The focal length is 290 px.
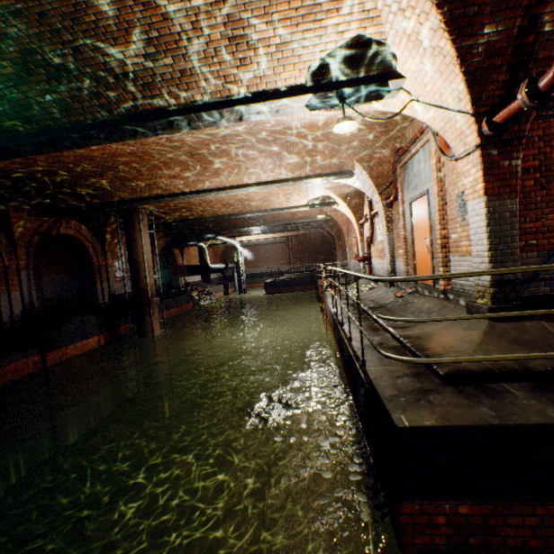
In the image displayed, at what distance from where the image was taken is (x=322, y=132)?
291 inches

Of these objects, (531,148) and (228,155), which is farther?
(228,155)

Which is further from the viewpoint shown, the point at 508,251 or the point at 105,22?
the point at 508,251

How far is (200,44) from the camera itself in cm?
400

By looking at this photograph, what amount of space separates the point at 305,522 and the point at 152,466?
6.11m

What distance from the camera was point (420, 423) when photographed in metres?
2.59

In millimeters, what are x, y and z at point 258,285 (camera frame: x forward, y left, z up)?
(38241, 2407, -1079)

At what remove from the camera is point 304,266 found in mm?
29760

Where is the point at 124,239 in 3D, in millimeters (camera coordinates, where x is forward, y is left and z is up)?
(18218, 9686, 2405)

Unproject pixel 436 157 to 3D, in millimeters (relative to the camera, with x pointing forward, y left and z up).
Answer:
(5887, -3212, 2415)

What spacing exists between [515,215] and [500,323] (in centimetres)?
161

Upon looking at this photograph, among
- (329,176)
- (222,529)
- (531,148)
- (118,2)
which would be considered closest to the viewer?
(118,2)

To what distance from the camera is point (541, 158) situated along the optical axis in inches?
174

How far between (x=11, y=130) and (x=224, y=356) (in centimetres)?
1898

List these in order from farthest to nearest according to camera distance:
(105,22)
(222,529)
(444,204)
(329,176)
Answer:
(329,176) > (222,529) > (444,204) > (105,22)

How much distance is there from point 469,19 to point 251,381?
17239 mm

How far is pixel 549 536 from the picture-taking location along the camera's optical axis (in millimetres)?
2547

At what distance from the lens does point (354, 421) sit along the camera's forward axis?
15.9 ft

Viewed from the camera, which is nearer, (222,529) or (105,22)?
(105,22)

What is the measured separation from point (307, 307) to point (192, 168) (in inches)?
814

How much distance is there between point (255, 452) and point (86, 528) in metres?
5.22

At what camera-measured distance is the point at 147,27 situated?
3.71 metres

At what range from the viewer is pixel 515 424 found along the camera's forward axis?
2.47 metres
